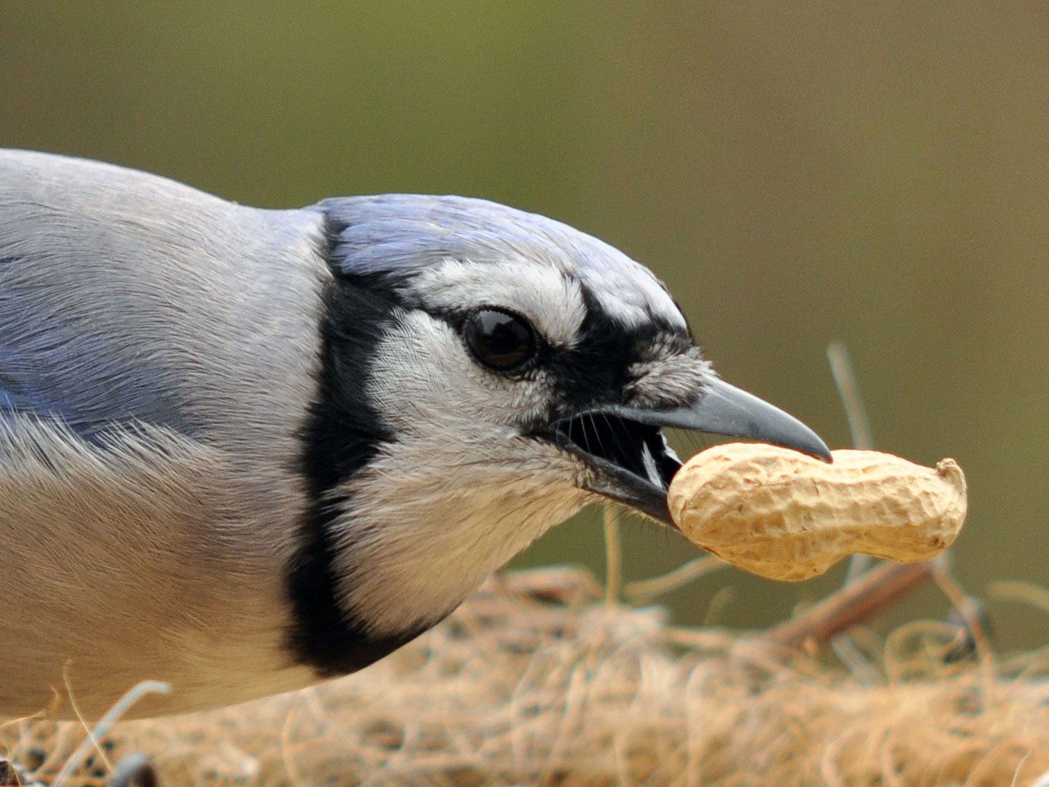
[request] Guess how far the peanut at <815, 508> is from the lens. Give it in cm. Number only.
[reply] 27.2
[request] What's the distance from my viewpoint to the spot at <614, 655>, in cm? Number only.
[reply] 36.8
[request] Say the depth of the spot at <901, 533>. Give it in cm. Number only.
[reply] 27.1
